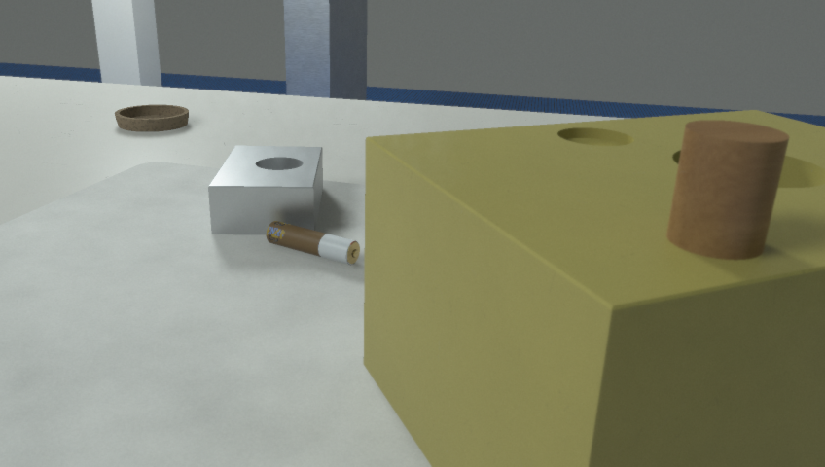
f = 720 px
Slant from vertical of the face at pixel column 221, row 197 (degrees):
0
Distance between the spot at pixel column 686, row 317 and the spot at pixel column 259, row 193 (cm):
24
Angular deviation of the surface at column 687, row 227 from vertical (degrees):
0
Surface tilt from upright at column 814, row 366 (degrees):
0
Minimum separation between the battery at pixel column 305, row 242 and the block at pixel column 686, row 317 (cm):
7
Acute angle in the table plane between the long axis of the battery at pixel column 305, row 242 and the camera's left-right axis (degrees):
30
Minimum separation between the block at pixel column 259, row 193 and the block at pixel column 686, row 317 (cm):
11
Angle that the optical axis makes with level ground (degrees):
21
